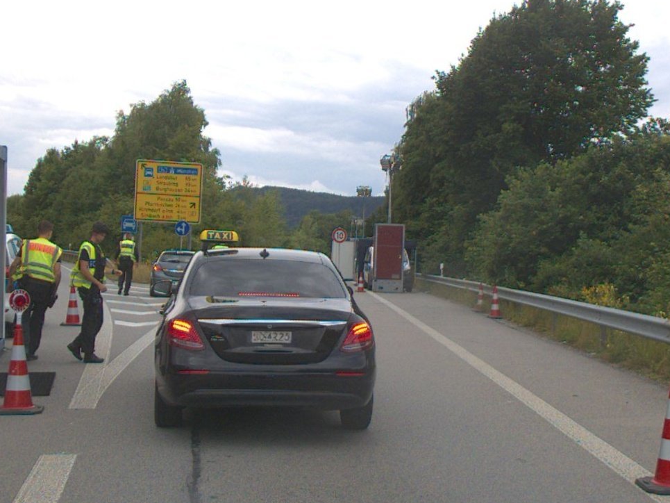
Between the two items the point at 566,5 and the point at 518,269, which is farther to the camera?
the point at 566,5

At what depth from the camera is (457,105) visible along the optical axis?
4688 centimetres

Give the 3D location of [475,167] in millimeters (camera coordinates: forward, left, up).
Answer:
(47791, -5973, 3384)

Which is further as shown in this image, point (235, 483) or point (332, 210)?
point (332, 210)

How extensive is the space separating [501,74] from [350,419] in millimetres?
37677

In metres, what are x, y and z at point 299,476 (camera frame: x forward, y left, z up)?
(7.52, 0.24, -1.44)

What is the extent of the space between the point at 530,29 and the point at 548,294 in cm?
2359

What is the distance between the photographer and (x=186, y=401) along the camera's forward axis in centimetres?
842

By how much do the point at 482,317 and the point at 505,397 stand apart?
15746 millimetres

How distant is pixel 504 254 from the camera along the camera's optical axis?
29.8m

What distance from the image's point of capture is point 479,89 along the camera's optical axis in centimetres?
4674

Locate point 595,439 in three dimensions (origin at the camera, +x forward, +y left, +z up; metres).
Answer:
(9.38, -2.16, -1.49)

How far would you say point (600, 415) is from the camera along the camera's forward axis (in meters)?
10.9

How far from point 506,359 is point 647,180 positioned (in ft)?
45.2

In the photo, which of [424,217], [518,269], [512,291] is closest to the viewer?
[512,291]

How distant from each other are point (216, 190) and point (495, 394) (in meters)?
56.5

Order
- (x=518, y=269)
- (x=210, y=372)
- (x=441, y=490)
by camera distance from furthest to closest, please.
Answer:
1. (x=518, y=269)
2. (x=210, y=372)
3. (x=441, y=490)

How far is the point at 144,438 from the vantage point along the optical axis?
29.1ft

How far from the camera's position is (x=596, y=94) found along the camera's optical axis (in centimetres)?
4532

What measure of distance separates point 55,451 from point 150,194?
48232 millimetres

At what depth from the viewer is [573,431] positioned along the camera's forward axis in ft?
32.1

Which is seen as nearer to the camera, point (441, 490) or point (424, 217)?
point (441, 490)

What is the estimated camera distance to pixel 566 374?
1443cm
